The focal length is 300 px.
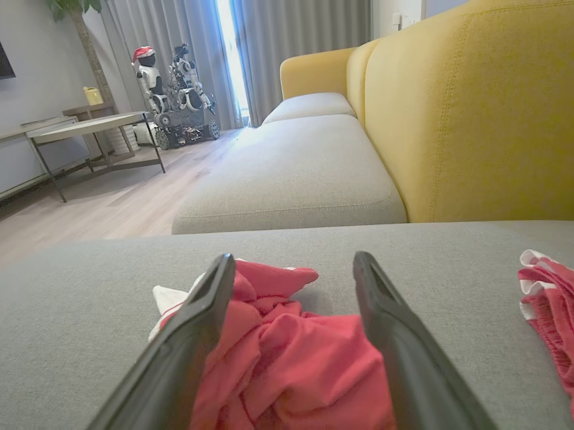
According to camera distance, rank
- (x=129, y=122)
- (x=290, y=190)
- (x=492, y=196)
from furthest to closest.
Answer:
(x=129, y=122) → (x=290, y=190) → (x=492, y=196)

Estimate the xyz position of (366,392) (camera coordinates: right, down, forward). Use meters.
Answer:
(0.049, 0.110, 0.172)

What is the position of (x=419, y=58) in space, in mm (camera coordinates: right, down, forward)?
(264, -310, 600)

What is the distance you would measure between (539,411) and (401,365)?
21.7 centimetres

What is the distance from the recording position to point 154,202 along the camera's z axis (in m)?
1.821

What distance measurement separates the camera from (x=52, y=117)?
2720 mm

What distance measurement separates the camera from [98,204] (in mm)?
1916

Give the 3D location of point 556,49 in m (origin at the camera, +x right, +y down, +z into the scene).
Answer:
(0.397, -0.245, 0.427)

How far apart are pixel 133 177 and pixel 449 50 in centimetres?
244.2

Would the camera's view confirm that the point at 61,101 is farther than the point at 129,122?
Yes

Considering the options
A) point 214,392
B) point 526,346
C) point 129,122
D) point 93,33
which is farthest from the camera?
point 93,33

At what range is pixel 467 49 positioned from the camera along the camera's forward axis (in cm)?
46.4

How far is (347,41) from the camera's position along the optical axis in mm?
3337

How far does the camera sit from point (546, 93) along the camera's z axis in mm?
449

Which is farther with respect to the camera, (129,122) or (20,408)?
(129,122)

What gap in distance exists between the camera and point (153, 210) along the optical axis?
66.68 inches

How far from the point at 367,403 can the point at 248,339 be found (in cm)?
8.3

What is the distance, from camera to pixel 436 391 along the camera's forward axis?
5.7 cm

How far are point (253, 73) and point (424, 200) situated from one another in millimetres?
3478

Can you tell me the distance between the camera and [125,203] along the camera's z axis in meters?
1.867

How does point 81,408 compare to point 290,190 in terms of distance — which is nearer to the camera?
point 81,408

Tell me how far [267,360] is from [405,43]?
2.715 feet

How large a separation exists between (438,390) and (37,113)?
349.9 centimetres
